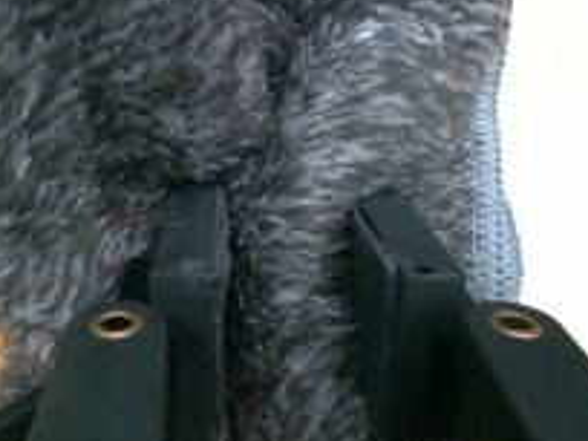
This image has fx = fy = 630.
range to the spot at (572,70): 259 mm.
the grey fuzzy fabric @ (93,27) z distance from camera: 78 mm.
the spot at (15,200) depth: 79 mm.
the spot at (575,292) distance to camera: 227 mm.
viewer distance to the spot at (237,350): 94 mm.
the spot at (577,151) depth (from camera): 247 mm.
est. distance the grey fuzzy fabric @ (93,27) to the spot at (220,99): 20 mm.
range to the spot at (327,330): 91 mm.
